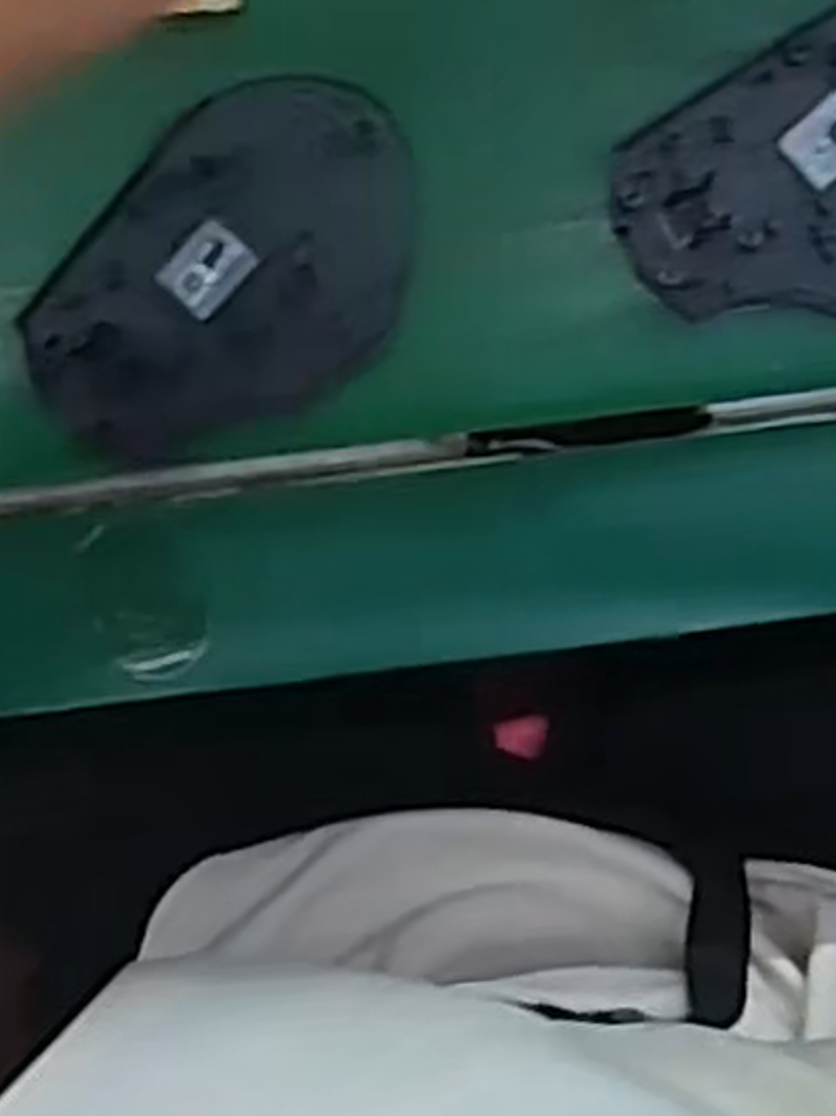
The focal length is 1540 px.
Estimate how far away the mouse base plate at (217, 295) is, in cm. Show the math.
Edges: (19, 313), (403, 310)
Real size ≈ 9.8 cm
Apparent size = √((403 − 19)² + (313 − 310)²) = 384 px
Depth = focal length × real size / apparent size = 1540 × 9.8 / 384 = 39.3 cm
